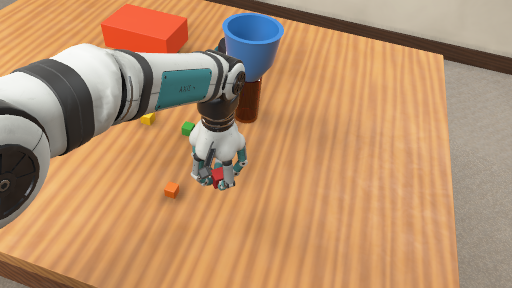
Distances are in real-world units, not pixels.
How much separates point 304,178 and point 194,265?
34.7 centimetres

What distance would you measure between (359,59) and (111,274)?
1.06 meters

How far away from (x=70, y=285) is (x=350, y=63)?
1076mm

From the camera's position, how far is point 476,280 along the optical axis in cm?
161.5

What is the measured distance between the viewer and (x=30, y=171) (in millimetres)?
277

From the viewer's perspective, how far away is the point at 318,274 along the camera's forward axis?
30.78 inches

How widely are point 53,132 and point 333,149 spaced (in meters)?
0.82

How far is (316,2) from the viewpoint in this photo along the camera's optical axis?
2.89 meters

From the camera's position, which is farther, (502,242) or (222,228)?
(502,242)

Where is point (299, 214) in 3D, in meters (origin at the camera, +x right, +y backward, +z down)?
(0.100, -0.881, 0.162)

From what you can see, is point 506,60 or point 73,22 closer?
point 73,22

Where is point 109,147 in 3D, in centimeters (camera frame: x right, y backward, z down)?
(-37.4, -97.7, 0.9)

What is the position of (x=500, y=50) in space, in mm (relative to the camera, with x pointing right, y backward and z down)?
(1736, -2717, -664)

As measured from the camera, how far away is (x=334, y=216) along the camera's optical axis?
0.89 metres

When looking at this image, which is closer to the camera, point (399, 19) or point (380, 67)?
point (380, 67)

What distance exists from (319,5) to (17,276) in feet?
8.70

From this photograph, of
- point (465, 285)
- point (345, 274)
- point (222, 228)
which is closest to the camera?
point (345, 274)

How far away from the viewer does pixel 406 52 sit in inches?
56.52

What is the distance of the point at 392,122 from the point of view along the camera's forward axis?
114.1 centimetres

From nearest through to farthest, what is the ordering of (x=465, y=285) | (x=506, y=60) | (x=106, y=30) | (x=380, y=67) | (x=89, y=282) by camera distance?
1. (x=89, y=282)
2. (x=106, y=30)
3. (x=380, y=67)
4. (x=465, y=285)
5. (x=506, y=60)

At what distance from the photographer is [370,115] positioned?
1156mm

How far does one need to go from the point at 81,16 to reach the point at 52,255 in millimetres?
987

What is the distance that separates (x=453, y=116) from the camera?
7.838 ft
